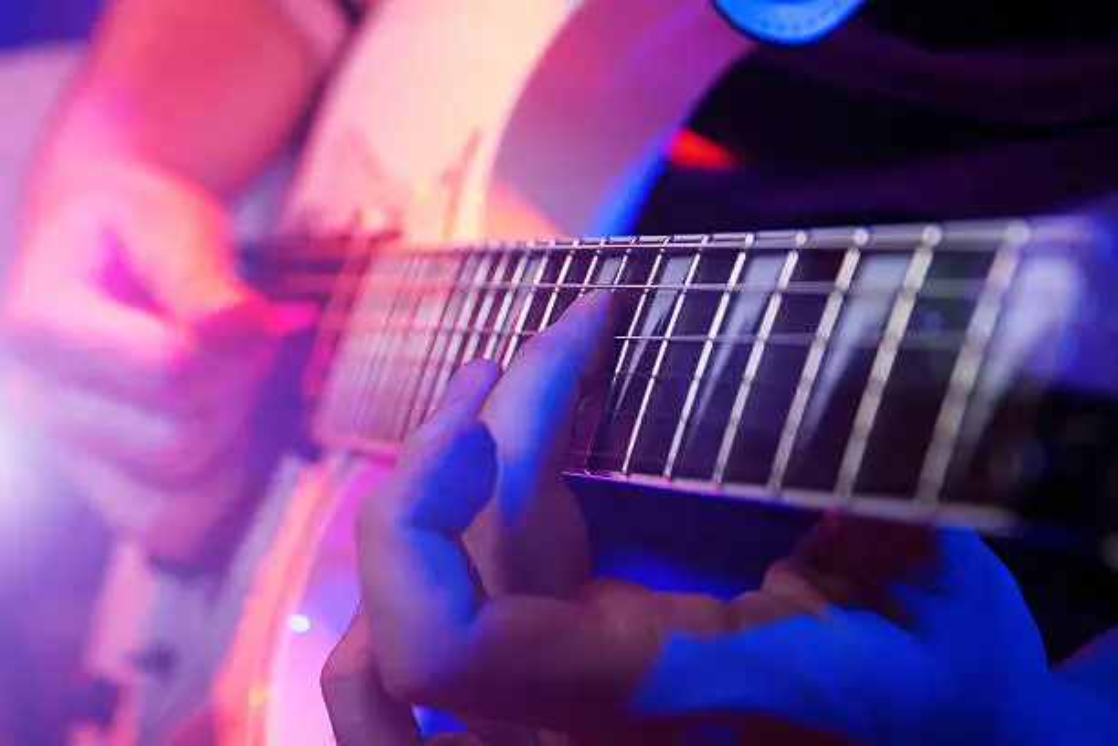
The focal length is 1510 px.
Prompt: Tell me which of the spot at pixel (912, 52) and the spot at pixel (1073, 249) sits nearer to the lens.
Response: The spot at pixel (1073, 249) is nearer the lens.

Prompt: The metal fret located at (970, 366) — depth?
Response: 0.233 m, roughly.

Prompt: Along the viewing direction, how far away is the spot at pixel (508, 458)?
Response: Estimated at 0.282 m.

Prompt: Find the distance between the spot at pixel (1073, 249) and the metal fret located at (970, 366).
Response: Estimated: 0.023 m.

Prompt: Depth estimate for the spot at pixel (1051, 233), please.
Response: About 0.228 m.

